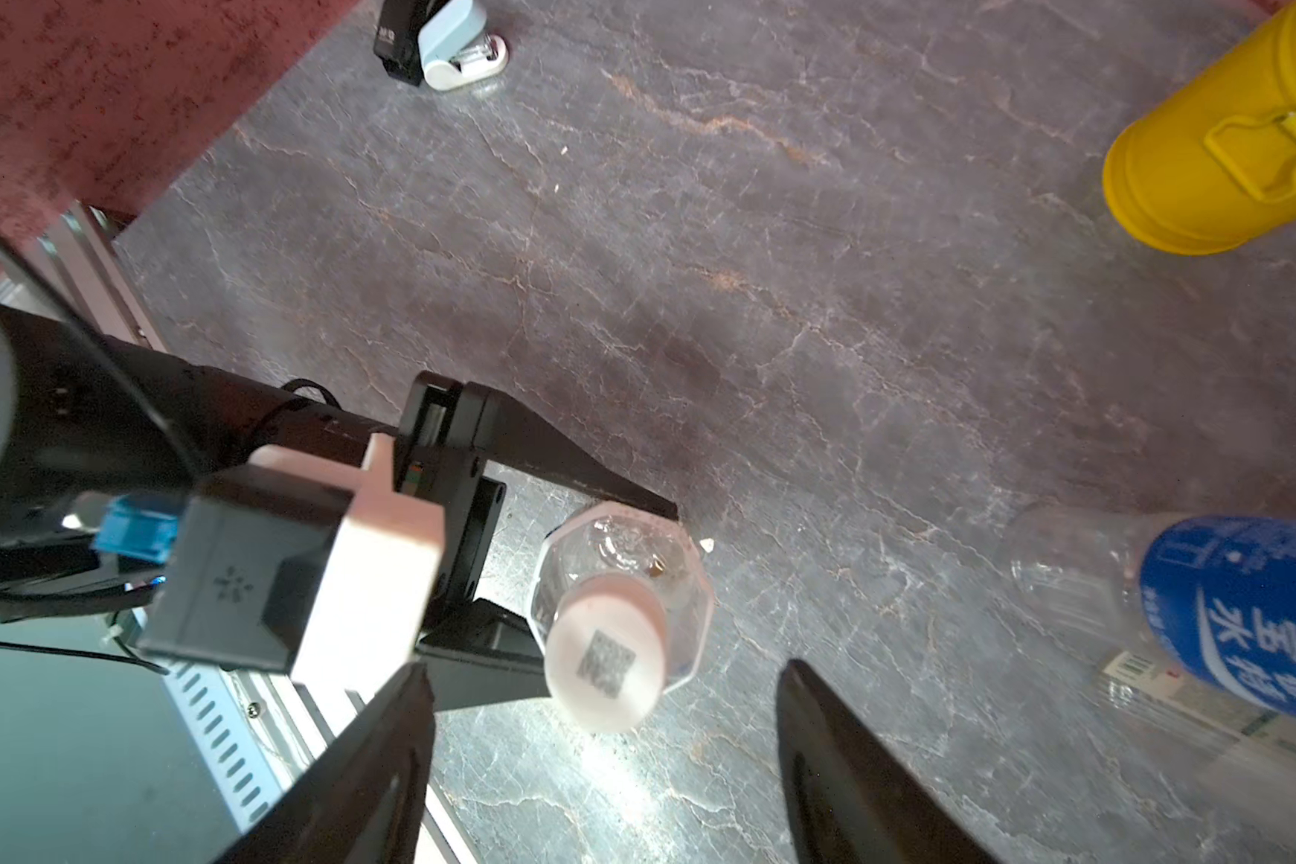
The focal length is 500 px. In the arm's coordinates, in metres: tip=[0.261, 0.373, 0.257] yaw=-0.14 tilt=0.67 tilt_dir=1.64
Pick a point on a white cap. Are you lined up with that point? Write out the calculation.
White cap: pixel (608, 629)
Going straight down, the gripper lands at: (615, 662)
Gap right in the picture ~ -0.002 m
Gap up in the picture ~ 0.007 m
Picture right, in the arm's axes = (cos(yaw), sin(yaw)) = (cos(-0.14), sin(-0.14)) = (0.990, -0.140)
Picture up, in the arm's axes = (-sin(yaw), cos(yaw)) = (0.140, 0.990)
Move = gap right * picture right + gap up * picture up = -0.002 * (0.990, -0.140) + 0.007 * (0.140, 0.990) = (-0.001, 0.007) m
Goal = tip + move = (0.261, 0.373) + (-0.001, 0.007) = (0.260, 0.380) m
Length of the move = sqrt((-0.001)**2 + 0.007**2) = 0.007 m
Lined up (within 0.02 m)? 0.007 < 0.02, so yes
